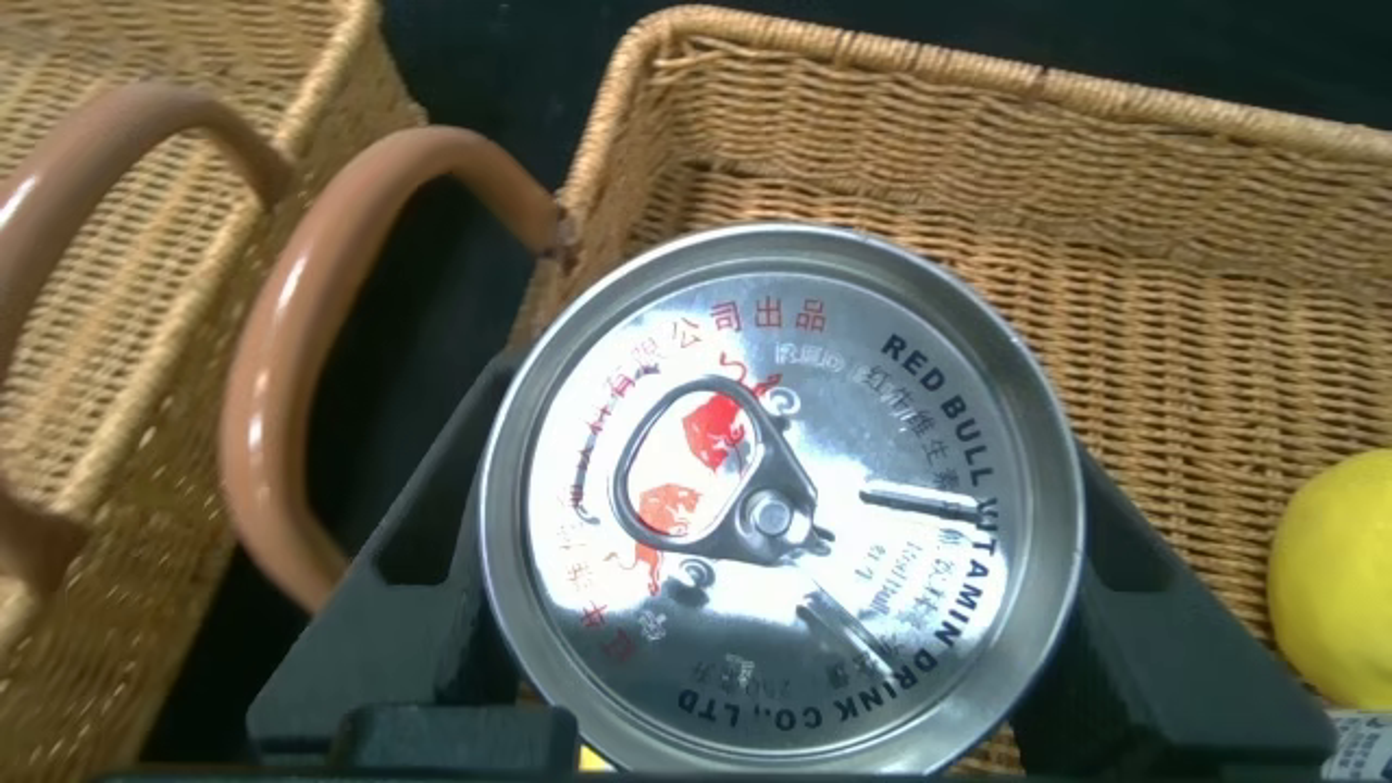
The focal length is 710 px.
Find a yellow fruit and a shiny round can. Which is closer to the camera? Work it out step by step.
Yellow fruit: at (1332, 547), depth ≈ 18.7 cm
Shiny round can: at (779, 479), depth ≈ 7.9 cm
Depths: 7.9 < 18.7
Closer: shiny round can
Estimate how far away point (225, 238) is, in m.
0.19
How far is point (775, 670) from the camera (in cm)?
7.6
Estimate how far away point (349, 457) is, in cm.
23.6
